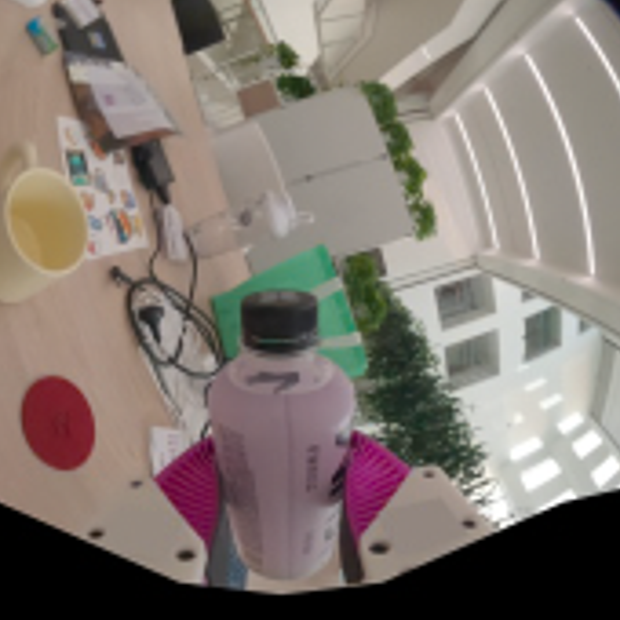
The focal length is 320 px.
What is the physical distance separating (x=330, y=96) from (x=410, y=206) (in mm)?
1305

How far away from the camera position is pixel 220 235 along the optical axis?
0.561 metres

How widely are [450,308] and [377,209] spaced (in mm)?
4410

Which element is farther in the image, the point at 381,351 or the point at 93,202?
the point at 381,351

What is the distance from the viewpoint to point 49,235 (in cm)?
21.2

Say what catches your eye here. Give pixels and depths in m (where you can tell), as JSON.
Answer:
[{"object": "light wooden table", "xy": [20, 337], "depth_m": 0.190}, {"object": "red round coaster", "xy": [63, 421], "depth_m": 0.216}, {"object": "pale purple plastic bottle", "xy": [282, 446], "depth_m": 0.092}, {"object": "black chair", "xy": [202, 23]}, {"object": "yellow cup", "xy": [27, 238], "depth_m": 0.201}]

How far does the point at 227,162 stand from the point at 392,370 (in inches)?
142.14

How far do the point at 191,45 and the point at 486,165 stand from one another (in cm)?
676.2

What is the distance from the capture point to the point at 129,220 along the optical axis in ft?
1.333

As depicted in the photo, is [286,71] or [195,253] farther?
[286,71]

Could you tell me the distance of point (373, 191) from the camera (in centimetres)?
275.1

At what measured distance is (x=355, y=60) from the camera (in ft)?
15.474

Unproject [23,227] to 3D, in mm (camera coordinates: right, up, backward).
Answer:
(-264, 76, -195)

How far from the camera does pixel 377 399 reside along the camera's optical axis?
12.061 feet

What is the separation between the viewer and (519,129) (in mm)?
3921

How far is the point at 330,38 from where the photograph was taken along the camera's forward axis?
4043 mm

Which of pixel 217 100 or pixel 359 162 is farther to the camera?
pixel 217 100

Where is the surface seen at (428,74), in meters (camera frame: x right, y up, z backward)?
(3.002, 5.567, -5.617)
